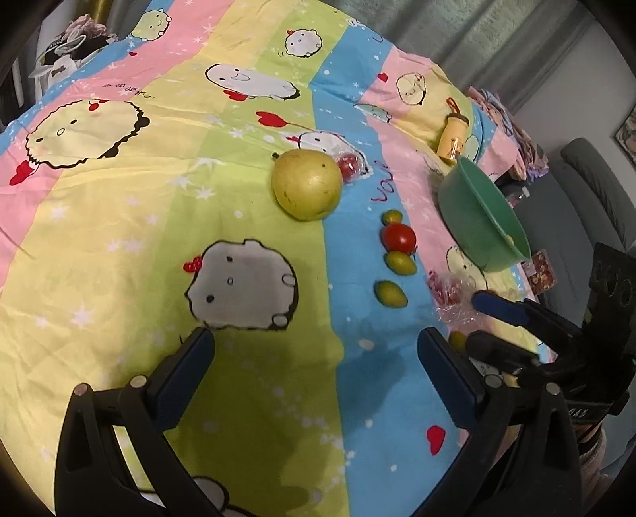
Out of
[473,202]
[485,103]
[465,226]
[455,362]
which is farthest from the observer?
[485,103]

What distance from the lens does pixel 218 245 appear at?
0.150 metres

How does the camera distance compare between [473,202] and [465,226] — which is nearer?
[473,202]

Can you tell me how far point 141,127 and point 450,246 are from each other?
397mm

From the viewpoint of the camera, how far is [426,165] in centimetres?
42.3

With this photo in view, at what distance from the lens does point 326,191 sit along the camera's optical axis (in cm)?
17.2

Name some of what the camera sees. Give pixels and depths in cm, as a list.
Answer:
- big yellow-green pear (306,189): 16.8 cm
- striped cartoon sheet (119,222): 12.1 cm

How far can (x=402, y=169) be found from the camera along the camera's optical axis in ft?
1.172

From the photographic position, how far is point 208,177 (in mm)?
173

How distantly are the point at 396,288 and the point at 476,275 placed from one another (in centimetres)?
20.0

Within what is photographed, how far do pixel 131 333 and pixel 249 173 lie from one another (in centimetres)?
15.8

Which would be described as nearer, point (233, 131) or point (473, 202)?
point (233, 131)

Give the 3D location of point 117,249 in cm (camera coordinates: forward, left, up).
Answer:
(11.3, 12.5, 0.7)

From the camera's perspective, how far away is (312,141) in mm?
274

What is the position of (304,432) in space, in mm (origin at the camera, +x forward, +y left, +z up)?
(109, 8, -95)

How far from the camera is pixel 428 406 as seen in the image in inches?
5.86

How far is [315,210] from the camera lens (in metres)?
0.180

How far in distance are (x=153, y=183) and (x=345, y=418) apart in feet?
0.683
